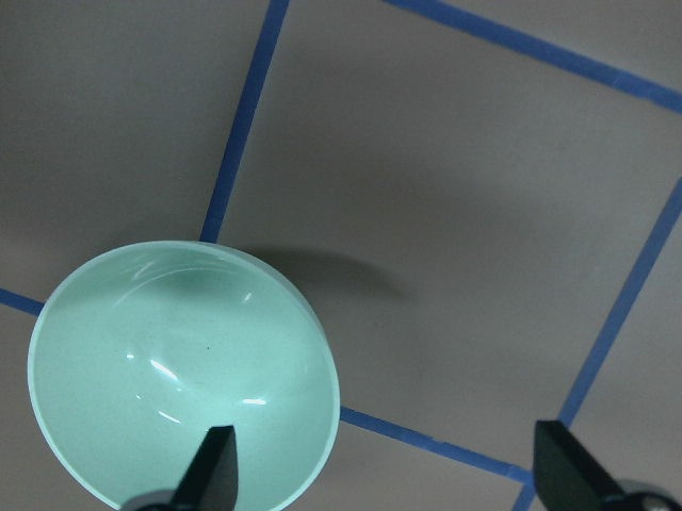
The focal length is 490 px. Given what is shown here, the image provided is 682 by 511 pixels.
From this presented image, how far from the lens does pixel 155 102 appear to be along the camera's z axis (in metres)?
0.27

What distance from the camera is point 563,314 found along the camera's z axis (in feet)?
0.92

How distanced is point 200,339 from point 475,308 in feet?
0.52

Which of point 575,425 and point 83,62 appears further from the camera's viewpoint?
point 575,425

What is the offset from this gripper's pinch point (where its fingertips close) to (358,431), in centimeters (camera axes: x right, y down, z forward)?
(-0.3, 4.9, 14.3)

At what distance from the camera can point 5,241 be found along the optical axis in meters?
0.29

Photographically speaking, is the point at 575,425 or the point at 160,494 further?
the point at 575,425

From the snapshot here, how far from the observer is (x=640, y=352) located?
0.28 metres

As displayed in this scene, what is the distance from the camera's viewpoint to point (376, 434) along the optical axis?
0.30 m

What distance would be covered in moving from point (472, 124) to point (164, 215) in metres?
0.18

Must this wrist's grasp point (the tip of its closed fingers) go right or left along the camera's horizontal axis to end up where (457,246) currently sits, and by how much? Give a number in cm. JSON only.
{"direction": "right", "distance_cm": 5.1}

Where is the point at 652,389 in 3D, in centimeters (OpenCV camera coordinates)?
(17.8, 7.6, 28.4)

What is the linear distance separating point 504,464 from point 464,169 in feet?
0.59

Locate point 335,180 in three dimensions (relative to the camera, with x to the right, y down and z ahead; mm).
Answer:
(-5, -42, 271)

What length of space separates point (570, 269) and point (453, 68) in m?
0.13

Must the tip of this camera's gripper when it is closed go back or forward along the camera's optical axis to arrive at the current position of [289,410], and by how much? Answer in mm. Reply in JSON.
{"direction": "forward", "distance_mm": 121}

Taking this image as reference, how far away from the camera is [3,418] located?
317mm

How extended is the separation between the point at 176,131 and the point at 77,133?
0.06 meters

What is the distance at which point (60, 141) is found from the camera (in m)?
0.28

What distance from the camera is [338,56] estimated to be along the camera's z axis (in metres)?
0.26

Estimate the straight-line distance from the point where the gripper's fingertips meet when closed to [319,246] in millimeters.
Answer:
138

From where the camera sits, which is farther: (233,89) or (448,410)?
(448,410)

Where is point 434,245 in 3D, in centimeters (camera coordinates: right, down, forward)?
(5.0, -0.7, 27.5)

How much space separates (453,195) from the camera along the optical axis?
0.27m
